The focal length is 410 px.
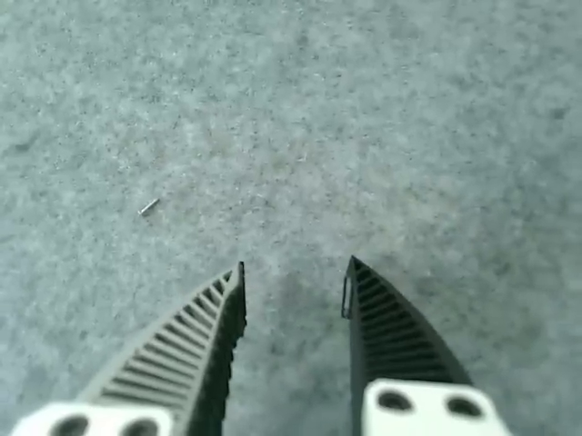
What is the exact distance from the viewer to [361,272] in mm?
117

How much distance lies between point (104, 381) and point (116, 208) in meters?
0.089

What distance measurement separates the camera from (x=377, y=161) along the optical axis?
0.484ft

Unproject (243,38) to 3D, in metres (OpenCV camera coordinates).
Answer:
(-0.020, -0.077, 0.178)

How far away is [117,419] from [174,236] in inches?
3.34

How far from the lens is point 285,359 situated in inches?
5.03

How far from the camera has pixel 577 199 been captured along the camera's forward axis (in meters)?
0.133

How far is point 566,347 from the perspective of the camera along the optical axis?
0.388 ft

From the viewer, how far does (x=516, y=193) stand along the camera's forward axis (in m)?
0.137

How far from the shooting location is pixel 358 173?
0.147 meters

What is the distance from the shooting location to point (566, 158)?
0.139 m

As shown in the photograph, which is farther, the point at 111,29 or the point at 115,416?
the point at 111,29

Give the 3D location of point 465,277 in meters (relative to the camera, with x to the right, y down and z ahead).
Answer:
(0.055, 0.019, 0.129)

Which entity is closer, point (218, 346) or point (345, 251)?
point (218, 346)

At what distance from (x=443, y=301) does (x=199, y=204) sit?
0.090m

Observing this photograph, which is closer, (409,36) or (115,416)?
(115,416)

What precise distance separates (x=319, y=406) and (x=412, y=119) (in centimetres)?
10.3

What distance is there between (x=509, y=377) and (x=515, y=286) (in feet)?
0.087

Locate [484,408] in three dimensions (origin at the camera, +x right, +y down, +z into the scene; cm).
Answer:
(3.4, 3.3, 7.2)

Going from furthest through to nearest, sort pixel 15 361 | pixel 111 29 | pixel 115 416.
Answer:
pixel 111 29
pixel 15 361
pixel 115 416

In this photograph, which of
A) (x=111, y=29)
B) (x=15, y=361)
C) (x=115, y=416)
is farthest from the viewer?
(x=111, y=29)

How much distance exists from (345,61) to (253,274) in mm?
93

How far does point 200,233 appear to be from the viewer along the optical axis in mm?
147
